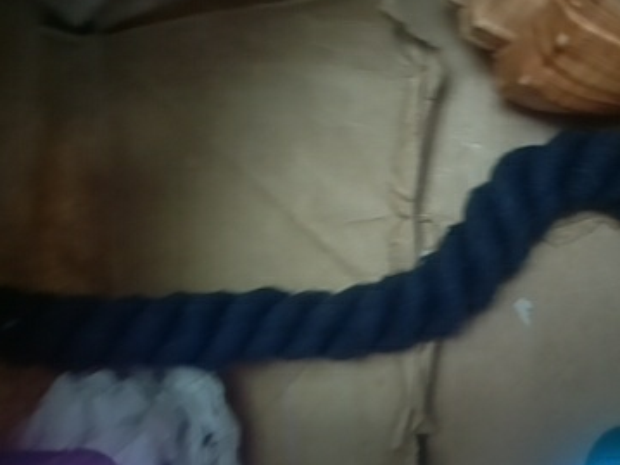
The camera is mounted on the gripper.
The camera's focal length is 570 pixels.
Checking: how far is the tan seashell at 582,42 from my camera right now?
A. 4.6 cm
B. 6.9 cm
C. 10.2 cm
C.
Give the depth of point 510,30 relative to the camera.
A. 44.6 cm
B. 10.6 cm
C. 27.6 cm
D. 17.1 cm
B.
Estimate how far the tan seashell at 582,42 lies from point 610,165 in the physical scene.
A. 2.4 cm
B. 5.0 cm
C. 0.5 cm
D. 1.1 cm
A.
